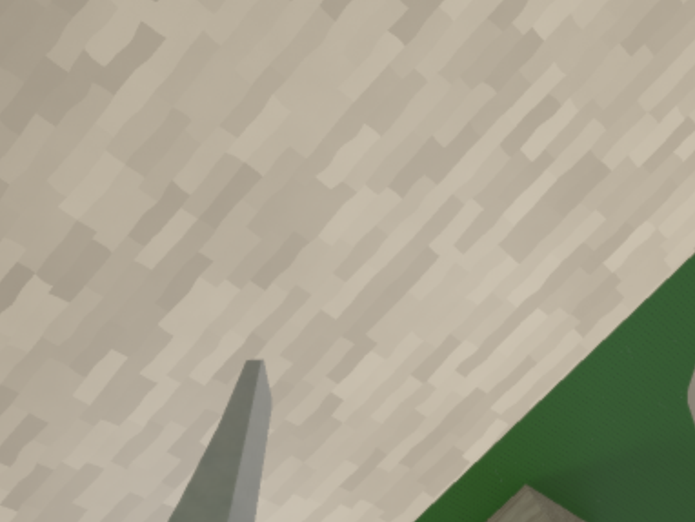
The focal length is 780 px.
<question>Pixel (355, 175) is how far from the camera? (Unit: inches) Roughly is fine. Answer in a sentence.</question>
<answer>I'd estimate 15 inches.</answer>
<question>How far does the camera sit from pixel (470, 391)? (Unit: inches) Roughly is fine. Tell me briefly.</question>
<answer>19 inches.</answer>
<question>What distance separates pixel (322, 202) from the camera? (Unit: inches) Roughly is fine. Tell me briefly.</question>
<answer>Looks like 15 inches.</answer>
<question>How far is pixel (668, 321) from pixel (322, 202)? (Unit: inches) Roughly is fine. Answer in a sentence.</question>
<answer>I get 46 inches.</answer>
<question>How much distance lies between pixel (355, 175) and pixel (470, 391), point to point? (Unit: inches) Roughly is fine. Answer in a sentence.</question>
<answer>It comes to 6 inches.</answer>
